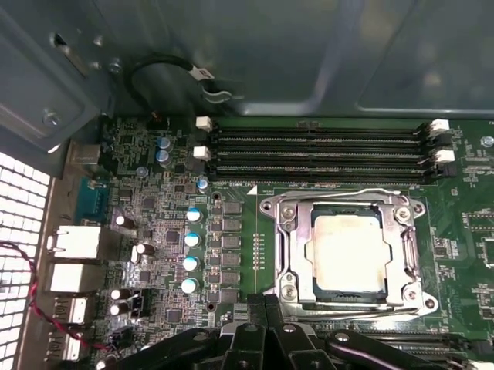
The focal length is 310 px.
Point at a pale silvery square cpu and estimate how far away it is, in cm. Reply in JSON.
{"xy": [347, 252], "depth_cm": 17.6}
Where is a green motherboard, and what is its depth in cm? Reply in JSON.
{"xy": [463, 223], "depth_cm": 18.7}
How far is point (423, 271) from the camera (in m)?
0.18
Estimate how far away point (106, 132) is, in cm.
20.5
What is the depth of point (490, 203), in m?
0.19
